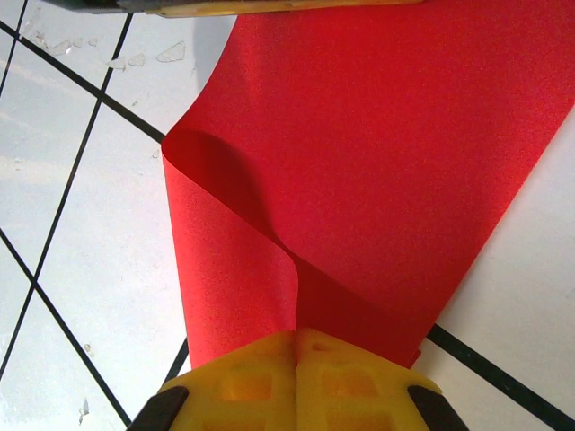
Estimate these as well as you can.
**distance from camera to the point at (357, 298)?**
Approximately 3.5 inches.

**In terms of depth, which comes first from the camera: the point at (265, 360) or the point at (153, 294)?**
The point at (265, 360).

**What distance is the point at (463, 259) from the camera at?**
Approximately 3.1 inches.

